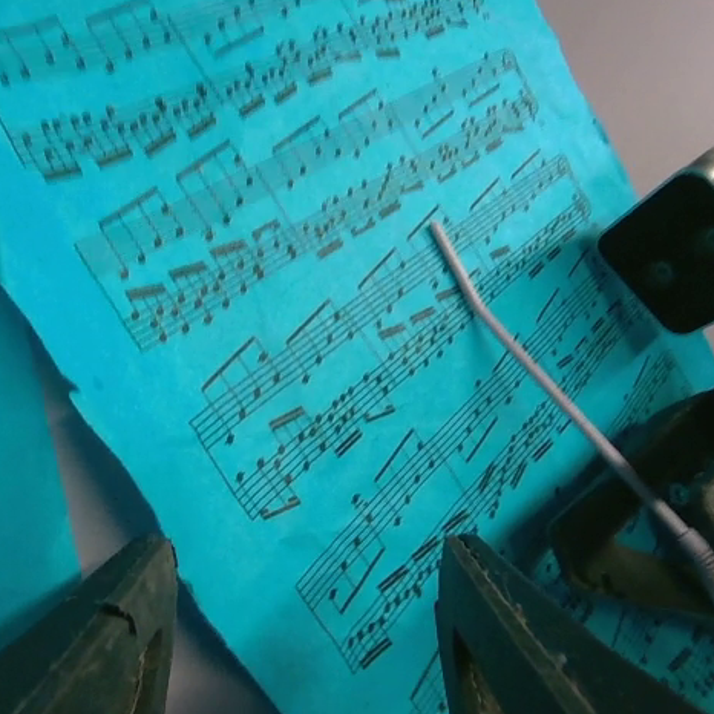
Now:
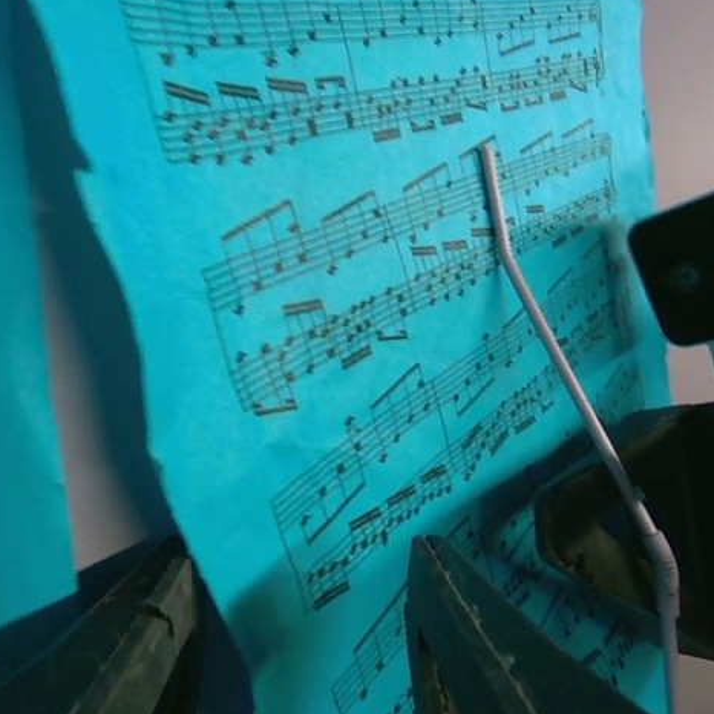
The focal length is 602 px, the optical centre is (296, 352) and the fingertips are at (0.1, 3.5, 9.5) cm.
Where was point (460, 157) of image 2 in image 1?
[408, 237]
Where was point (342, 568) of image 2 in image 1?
[381, 626]
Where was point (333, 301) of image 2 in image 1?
[313, 403]
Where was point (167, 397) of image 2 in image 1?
[180, 530]
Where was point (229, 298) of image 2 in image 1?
[218, 434]
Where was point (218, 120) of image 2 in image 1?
[176, 299]
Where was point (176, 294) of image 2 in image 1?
[170, 449]
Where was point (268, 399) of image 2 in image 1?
[273, 503]
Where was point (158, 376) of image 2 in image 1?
[166, 520]
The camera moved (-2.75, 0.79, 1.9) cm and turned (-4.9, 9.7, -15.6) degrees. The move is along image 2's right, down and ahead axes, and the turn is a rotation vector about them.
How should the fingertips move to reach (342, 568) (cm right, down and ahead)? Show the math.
Match in image 1: (381, 626)
Lens distortion: small
With the camera's turn undone = (381, 626) rotated by (4.9, -9.7, 15.6) degrees = (211, 565)
Shift in x = 211 - 342 = -131 px
Pixels from centre = 211 - 296 = -85 px
Depth = (focal length * move right - pixels from centre * move ahead) / shift = (602 * (-2.75) - (-85) * 1.9) / (-131) = (-1655.5 - (-161.5)) / (-131) = -1494 / (-131) = 11.4 cm
Right of the camera = (x - centre x) * depth / focal length = (342 - 296) * 11.4 / 602 = 0.9 cm
Down from the camera = (y - centre y) * depth / focal length = (568 - 352) * 11.4 / 602 = 4.1 cm
From the fingertips = (right, down, depth) - fingertips = (0.9, 4.1, 11.4) - (0.1, 3.5, 9.5) = (0.8, 0.6, 1.9) cm
Is that point where the fingertips would close? no
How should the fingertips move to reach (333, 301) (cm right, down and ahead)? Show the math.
Match in image 1: (313, 403)
Lens distortion: small
With the camera's turn undone = (313, 403) rotated by (4.9, -9.7, 15.6) degrees = (204, 341)
Shift in x = 204 - 333 = -129 px
Pixels from centre = 204 - 296 = -92 px
Depth = (focal length * move right - pixels from centre * move ahead) / shift = (602 * (-2.75) - (-92) * 1.9) / (-129) = (-1655.5 - (-174.8)) / (-129) = -1480.7 / (-129) = 11.5 cm
Right of the camera = (x - centre x) * depth / focal length = (333 - 296) * 11.5 / 602 = 0.7 cm
Down from the camera = (y - centre y) * depth / focal length = (301 - 352) * 11.5 / 602 = -1.0 cm
From the fingertips = (right, down, depth) - fingertips = (0.7, -1.0, 11.5) - (0.1, 3.5, 9.5) = (0.6, -4.5, 2.0) cm
Is that point where the fingertips would close? no
